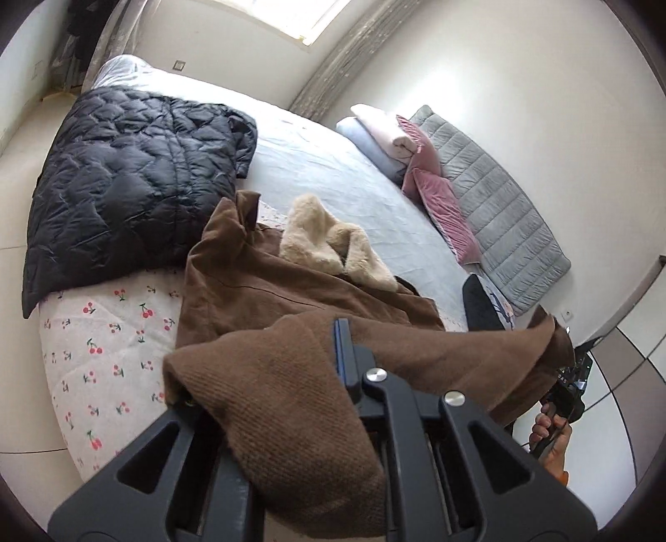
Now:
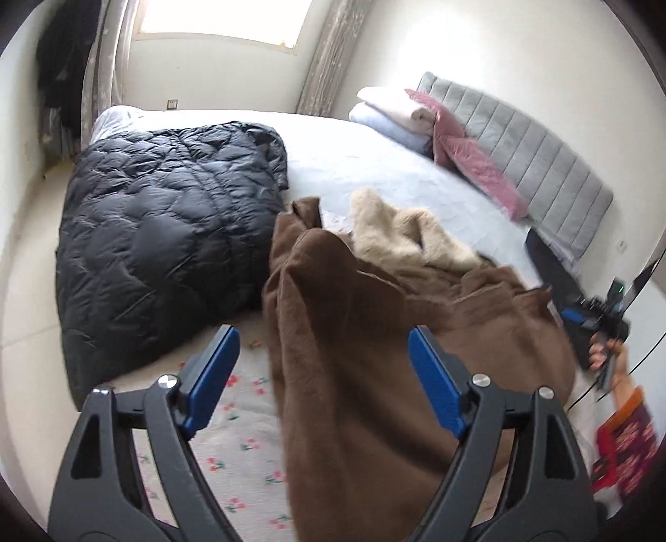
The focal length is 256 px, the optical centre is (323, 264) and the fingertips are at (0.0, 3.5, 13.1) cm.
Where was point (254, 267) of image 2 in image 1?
[191, 233]
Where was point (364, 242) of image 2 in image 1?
[289, 239]
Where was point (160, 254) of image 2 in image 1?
[124, 204]
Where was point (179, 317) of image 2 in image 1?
[124, 255]
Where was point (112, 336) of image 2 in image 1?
[71, 256]
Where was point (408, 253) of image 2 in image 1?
[326, 260]
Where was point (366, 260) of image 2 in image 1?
[282, 255]
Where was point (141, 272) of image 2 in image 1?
[106, 213]
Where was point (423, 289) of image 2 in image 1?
[324, 294]
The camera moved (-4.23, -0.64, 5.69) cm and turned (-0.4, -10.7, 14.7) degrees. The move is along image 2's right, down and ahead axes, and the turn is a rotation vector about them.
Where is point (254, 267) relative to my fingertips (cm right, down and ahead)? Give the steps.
Same point in image 1: (191, 233)
Lens distortion: too large to triangulate
Estimated depth ≈ 23.2 cm
Right of the camera ≈ -6.4 cm
Down from the camera ≈ 0.2 cm
Offset = (right, down, depth) − fingertips = (-6.4, 0.2, 23.2) − (0.0, 3.5, 13.1) = (-6.4, -3.3, 10.1) cm
If I closed now, would that point be between the fingertips? no
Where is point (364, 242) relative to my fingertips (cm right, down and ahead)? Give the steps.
Same point in image 1: (289, 239)
Lens distortion: small
With the camera's turn undone = (289, 239) rotated by (0.4, 10.7, -14.7) degrees = (331, 241)
Shift in x = 331 − 364 = -33 px
Pixels from centre = 331 − 323 = 8 px
Depth = (focal length × move right − pixels from centre × move ahead) ÷ shift = (256 × (-4.23) − 8 × 5.69) ÷ (-33) = (-1082.88 − 45.52) ÷ (-33) = -1128.4 ÷ (-33) = 34.2 cm
Right of the camera = (x − centre x) × depth ÷ focal length = (364 − 323) × 34.2 ÷ 256 = 5.5 cm
Down from the camera = (y − centre y) × depth ÷ focal length = (242 − 264) × 34.2 ÷ 256 = -2.9 cm
Offset = (right, down, depth) − fingertips = (5.5, -2.9, 34.2) − (0.0, 3.5, 13.1) = (5.5, -6.4, 21.1) cm
If I closed now, would that point be between the fingertips? no
